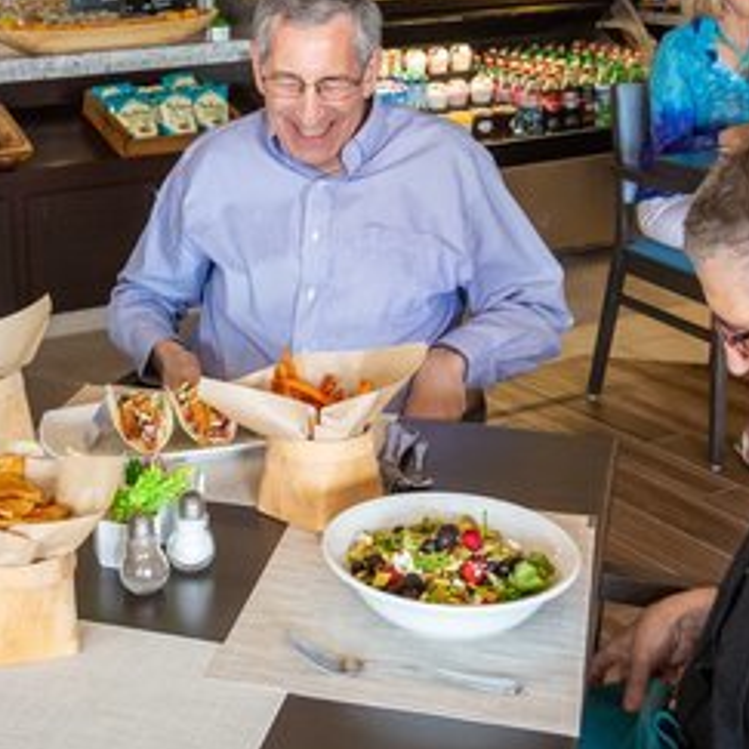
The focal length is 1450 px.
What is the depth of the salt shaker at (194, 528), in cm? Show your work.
Edges: (183, 494), (199, 573)
True size ≈ 9.1 cm
Size in pixels = √((199 − 183)² + (573 − 494)²) = 81 px
Depth = focal length × true size / size in pixels = 1450 × 9.1 / 81 = 162.9 cm
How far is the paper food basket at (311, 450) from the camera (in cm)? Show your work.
Edges: (197, 386), (408, 386)
True size ≈ 25.2 cm
Size in pixels = 408 − 197 = 211 px
Depth = focal length × true size / size in pixels = 1450 × 25.2 / 211 = 173.2 cm
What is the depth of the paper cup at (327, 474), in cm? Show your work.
Edges: (257, 486), (383, 486)
True size ≈ 15.1 cm
Size in pixels = 383 − 257 = 126 px
Depth = focal length × true size / size in pixels = 1450 × 15.1 / 126 = 173.8 cm
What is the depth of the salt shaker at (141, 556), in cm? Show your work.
Edges: (152, 515), (139, 597)
True size ≈ 9.1 cm
Size in pixels = √((152 − 139)² + (597 − 515)²) = 83 px
Depth = focal length × true size / size in pixels = 1450 × 9.1 / 83 = 159.0 cm
